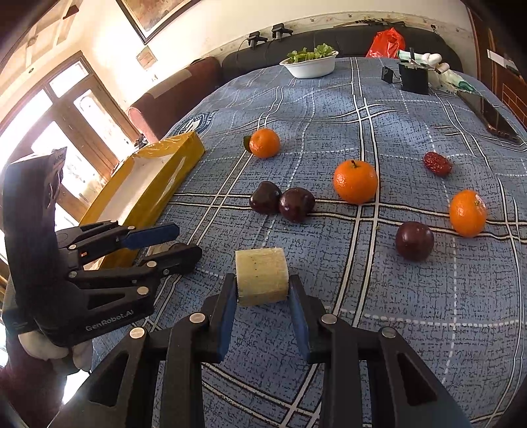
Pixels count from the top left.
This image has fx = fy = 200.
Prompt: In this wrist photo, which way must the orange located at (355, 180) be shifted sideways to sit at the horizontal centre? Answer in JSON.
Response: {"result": "left"}

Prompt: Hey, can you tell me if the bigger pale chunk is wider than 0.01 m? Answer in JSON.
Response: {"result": true}

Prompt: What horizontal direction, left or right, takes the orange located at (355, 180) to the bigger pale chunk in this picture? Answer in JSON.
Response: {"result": "left"}

